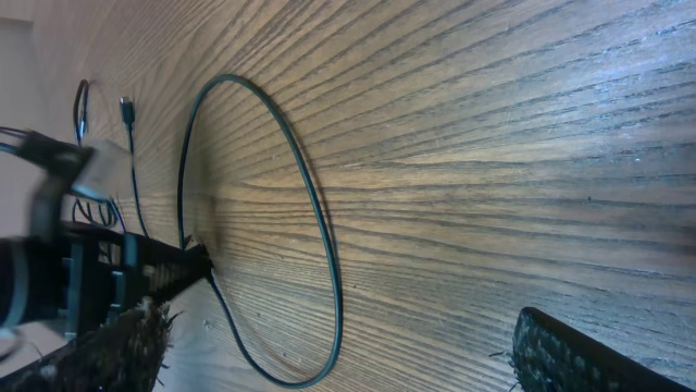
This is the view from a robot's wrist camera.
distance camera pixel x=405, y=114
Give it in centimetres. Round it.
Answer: 16 cm
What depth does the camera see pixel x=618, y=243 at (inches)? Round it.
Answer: 4 in
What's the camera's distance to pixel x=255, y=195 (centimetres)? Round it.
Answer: 26 cm
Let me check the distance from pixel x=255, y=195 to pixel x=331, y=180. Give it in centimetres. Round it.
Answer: 8 cm
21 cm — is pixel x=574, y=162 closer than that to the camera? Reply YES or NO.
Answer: YES
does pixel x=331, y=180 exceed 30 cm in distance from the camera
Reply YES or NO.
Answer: NO
